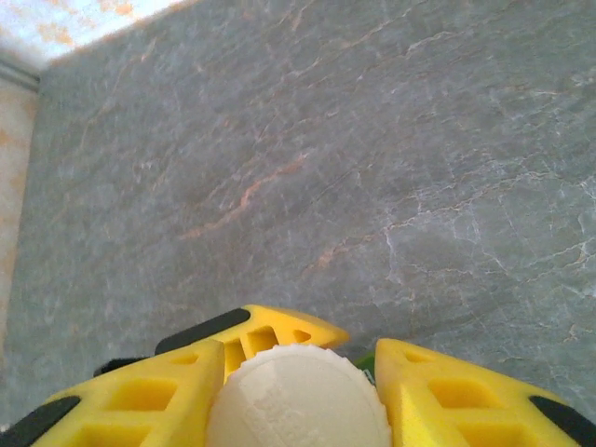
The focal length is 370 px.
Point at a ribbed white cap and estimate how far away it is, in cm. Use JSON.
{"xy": [296, 400], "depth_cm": 7.5}
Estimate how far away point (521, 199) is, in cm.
27.4
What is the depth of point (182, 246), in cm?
42.1
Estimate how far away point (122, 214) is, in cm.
47.8
